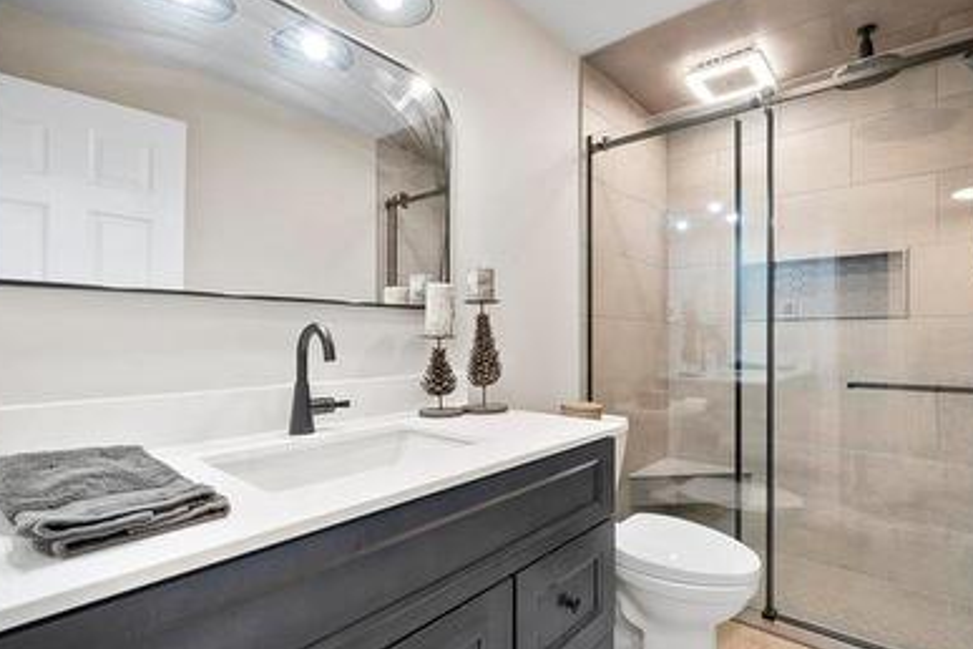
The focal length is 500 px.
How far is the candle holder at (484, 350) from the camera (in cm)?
159.3
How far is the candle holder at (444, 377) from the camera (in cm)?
148.7
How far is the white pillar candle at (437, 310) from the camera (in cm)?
146.3
